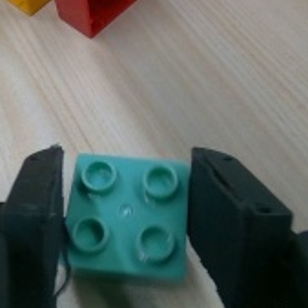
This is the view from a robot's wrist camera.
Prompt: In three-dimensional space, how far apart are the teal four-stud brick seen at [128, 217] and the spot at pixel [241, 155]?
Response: 5.5 centimeters

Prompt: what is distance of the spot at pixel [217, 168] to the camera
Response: 8.9 centimeters

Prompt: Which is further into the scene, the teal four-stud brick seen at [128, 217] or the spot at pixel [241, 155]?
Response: the spot at pixel [241, 155]

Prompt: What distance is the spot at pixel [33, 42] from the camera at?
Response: 15.4 centimeters

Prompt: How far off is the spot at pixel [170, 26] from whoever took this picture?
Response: 15.9 centimeters

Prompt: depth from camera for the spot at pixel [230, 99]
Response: 14.4 centimeters

